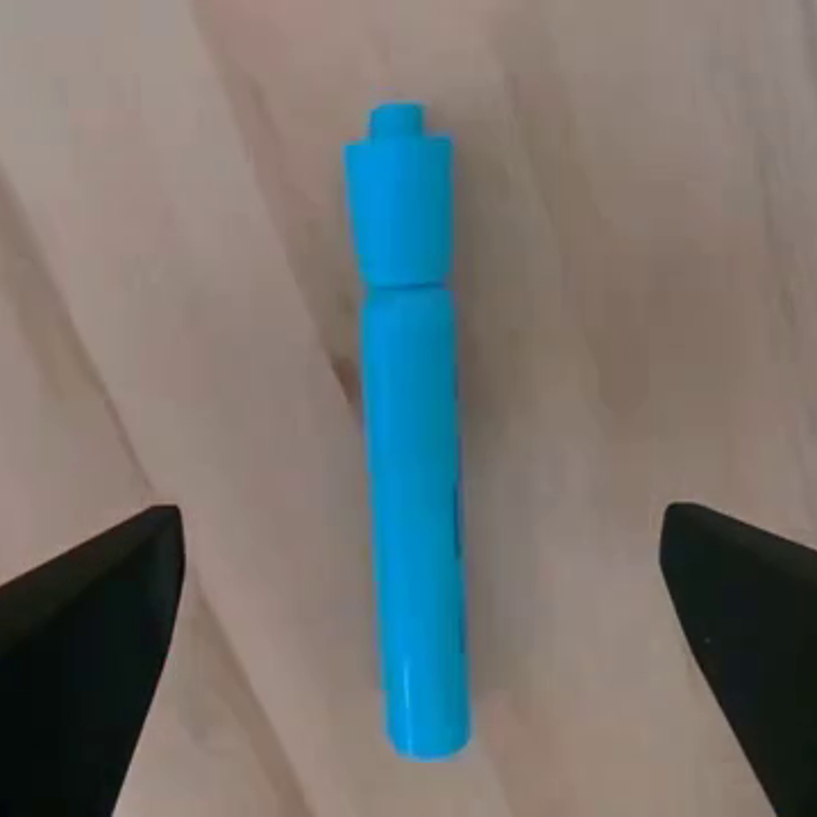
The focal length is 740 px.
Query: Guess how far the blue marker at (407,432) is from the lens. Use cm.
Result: 13.3 centimeters
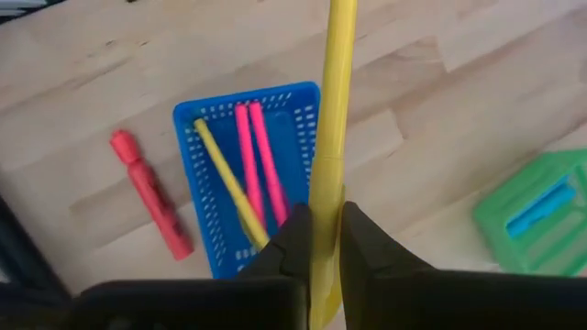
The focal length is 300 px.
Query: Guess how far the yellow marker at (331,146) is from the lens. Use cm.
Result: 9.6 centimeters
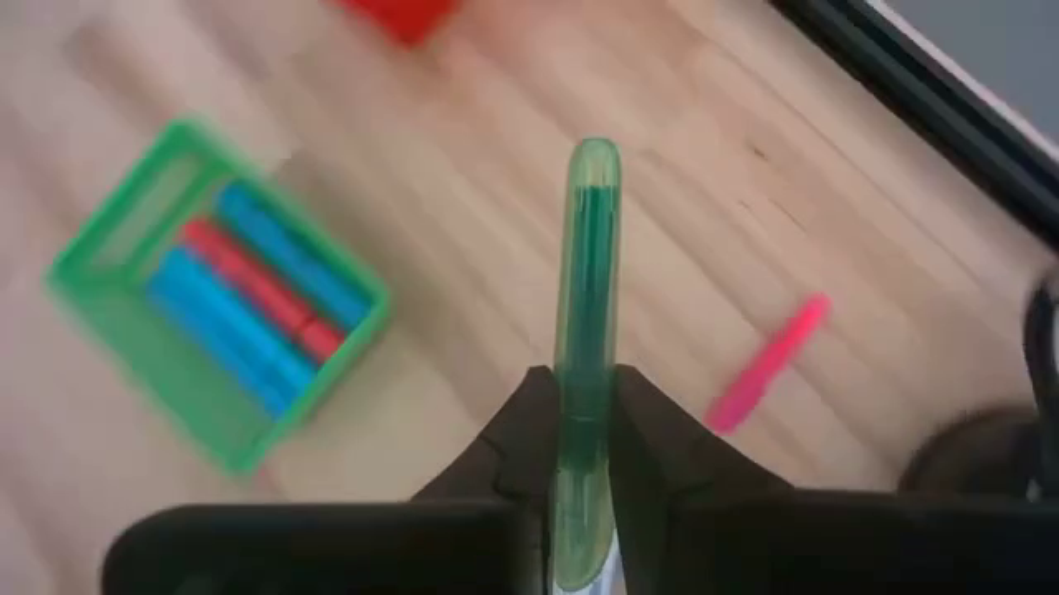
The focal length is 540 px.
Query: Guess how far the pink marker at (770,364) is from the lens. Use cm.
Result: 26.8 centimeters
